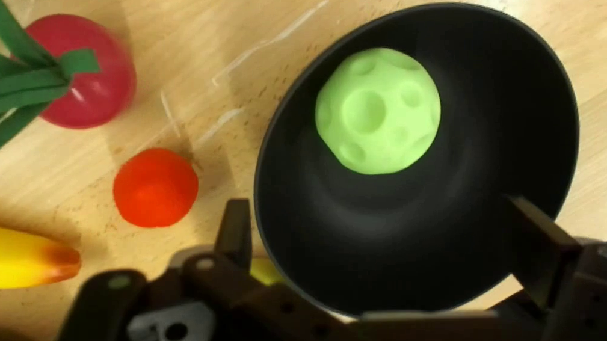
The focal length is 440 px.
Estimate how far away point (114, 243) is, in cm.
28.0
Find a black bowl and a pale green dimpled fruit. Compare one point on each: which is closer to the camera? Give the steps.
Black bowl: at (385, 242), depth ≈ 29.8 cm
Pale green dimpled fruit: at (378, 104), depth ≈ 20.7 cm
Comparison: 20.7 < 29.8
Closer to the camera: pale green dimpled fruit
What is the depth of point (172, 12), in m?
0.23
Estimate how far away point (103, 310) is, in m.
0.09
